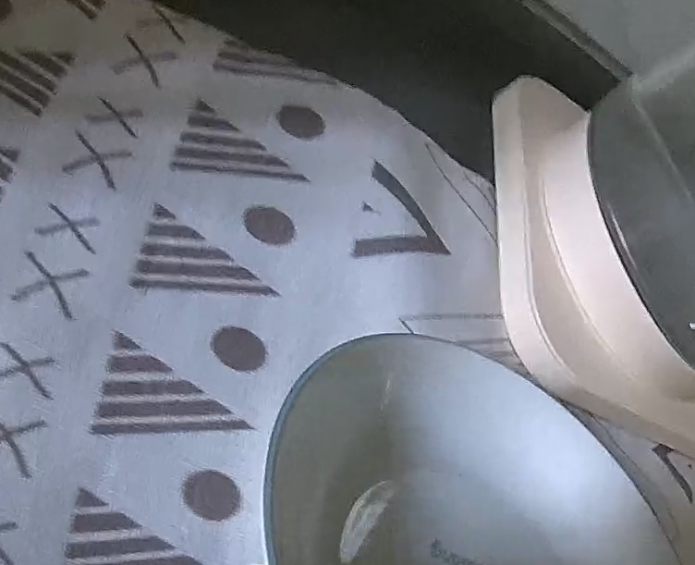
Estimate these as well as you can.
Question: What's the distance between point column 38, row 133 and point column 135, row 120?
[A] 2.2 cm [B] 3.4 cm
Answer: [B] 3.4 cm

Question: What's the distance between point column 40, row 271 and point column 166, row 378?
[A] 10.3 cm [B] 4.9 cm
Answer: [B] 4.9 cm

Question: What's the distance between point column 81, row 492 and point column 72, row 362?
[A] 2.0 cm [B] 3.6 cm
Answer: [B] 3.6 cm

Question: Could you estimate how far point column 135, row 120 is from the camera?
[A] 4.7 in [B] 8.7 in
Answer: [B] 8.7 in

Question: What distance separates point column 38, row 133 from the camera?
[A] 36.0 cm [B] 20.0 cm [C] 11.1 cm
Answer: [B] 20.0 cm

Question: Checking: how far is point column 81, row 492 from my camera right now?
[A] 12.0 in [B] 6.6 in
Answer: [B] 6.6 in

